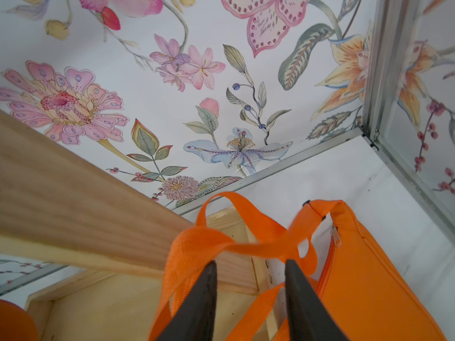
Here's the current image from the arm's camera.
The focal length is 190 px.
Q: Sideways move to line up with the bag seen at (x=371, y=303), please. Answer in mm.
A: 161 mm to the right
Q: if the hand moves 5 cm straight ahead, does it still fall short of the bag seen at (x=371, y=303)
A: yes
